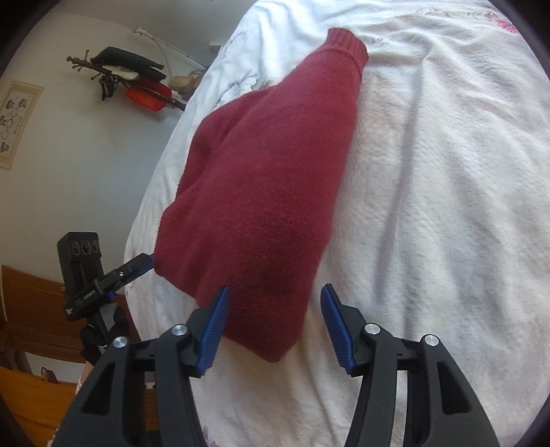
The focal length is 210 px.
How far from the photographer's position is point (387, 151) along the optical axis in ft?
0.446

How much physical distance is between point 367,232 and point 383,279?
0.111ft

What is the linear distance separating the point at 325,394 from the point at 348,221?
135mm

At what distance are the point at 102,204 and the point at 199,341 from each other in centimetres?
225.3

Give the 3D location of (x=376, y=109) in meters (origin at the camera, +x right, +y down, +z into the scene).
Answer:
(0.092, -0.114, 0.151)

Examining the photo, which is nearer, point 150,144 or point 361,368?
point 361,368

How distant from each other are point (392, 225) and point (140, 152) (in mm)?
2344

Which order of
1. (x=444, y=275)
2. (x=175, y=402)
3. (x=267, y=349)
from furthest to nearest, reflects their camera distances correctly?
1. (x=267, y=349)
2. (x=444, y=275)
3. (x=175, y=402)

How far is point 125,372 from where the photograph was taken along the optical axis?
45 millimetres

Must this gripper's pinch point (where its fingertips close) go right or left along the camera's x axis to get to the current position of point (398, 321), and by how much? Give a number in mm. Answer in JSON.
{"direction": "right", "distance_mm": 77}

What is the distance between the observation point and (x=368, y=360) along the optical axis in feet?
0.200

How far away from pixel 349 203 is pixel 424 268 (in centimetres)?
7.2

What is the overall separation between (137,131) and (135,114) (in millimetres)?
196

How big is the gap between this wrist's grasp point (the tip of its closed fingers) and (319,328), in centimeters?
4.8

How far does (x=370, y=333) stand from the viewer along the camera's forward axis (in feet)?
0.230

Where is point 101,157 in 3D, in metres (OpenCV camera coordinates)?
(-1.689, -0.744, 1.418)

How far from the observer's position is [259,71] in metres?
0.365

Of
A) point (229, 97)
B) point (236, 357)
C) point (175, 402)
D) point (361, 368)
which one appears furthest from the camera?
point (229, 97)

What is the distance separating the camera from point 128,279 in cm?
20.7

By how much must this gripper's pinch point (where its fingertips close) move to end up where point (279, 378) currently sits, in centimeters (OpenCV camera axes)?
(0.2, 9.0, 2.3)

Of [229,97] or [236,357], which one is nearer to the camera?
[236,357]

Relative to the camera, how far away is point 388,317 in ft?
0.373

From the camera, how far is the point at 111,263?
172.4 cm

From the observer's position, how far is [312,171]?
0.417 ft

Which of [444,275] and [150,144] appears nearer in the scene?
[444,275]

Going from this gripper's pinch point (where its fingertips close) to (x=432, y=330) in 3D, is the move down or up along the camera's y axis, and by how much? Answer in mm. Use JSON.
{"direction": "down", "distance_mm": 21}

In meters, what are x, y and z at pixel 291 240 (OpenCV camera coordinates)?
(0.009, 0.004, 0.122)
